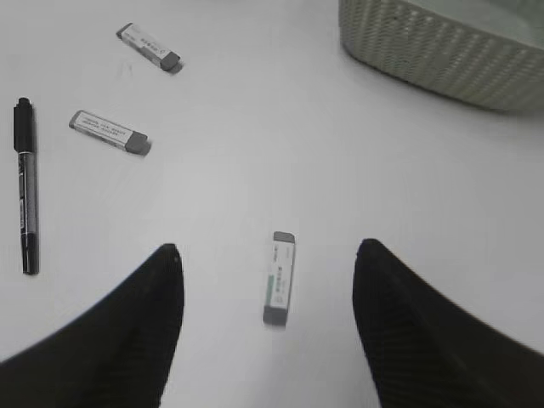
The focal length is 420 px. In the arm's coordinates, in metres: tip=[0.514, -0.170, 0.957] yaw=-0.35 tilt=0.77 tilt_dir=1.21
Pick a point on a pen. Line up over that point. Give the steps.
Pen: pixel (23, 112)
Where the gripper would land: (262, 310)
Gap right in the picture ≈ -0.177 m
Gap up in the picture ≈ 0.144 m
Picture right, in the arm's axes = (cos(yaw), sin(yaw)) = (cos(-0.35), sin(-0.35)) = (0.939, -0.343)
Picture up, in the arm's axes = (-sin(yaw), cos(yaw)) = (0.343, 0.939)
Move = gap right × picture right + gap up × picture up = -0.177 × (0.939, -0.343) + 0.144 × (0.343, 0.939) = (-0.117, 0.196) m
New position = tip + move = (0.514, -0.170) + (-0.117, 0.196) = (0.397, 0.026) m
Distance to move = √((-0.117)² + 0.196²) = 0.228 m
Lined up to begin with (within 0.02 m)? 0.228 ≥ 0.02, so no
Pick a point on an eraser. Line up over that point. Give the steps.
Eraser: pixel (133, 142)
Where the gripper would land: (262, 310)
Gap right in the picture ≈ -0.096 m
Gap up in the picture ≈ 0.123 m
Picture right, in the arm's axes = (cos(yaw), sin(yaw)) = (cos(-0.35), sin(-0.35)) = (0.939, -0.343)
Picture up, in the arm's axes = (-sin(yaw), cos(yaw)) = (0.343, 0.939)
Move = gap right × picture right + gap up × picture up = -0.096 × (0.939, -0.343) + 0.123 × (0.343, 0.939) = (-0.048, 0.148) m
New position = tip + move = (0.514, -0.170) + (-0.048, 0.148) = (0.466, -0.022) m
Distance to move = √((-0.048)² + 0.148²) = 0.156 m
Lined up to begin with (within 0.02 m)? 0.156 ≥ 0.02, so no
